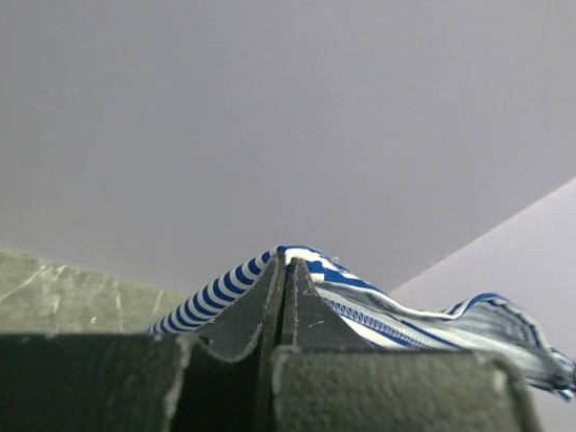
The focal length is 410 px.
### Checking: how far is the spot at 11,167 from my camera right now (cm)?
Roughly 54 cm.

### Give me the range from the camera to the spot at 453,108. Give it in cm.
Roughly 61 cm.

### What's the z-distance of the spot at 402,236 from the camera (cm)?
Roughly 85 cm.

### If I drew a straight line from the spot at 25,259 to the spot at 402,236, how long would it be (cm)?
Roughly 67 cm.

